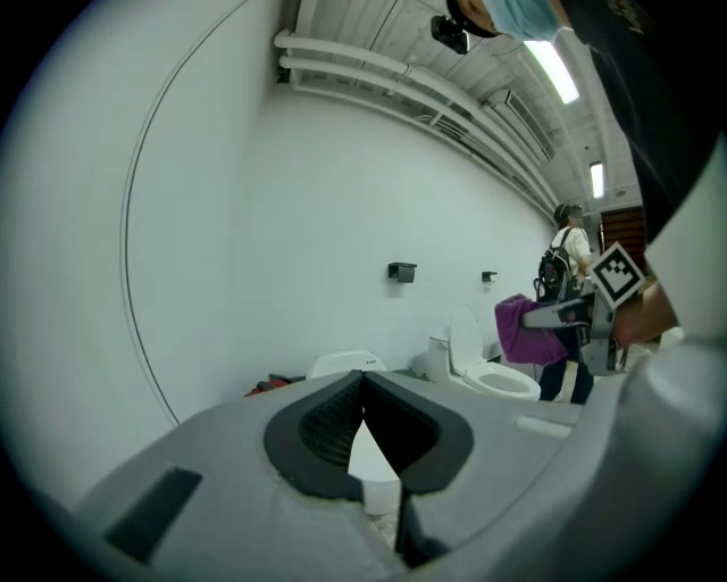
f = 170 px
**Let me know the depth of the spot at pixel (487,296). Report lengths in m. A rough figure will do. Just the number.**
1.7

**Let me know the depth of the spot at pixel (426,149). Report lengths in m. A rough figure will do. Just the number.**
1.3

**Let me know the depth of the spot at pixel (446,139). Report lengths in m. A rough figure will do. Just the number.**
1.4

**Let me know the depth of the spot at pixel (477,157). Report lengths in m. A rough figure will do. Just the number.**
1.5

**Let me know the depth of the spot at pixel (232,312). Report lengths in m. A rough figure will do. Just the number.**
0.9

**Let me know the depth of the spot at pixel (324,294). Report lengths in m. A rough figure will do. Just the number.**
1.1

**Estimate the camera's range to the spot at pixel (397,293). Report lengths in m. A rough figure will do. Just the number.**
1.2

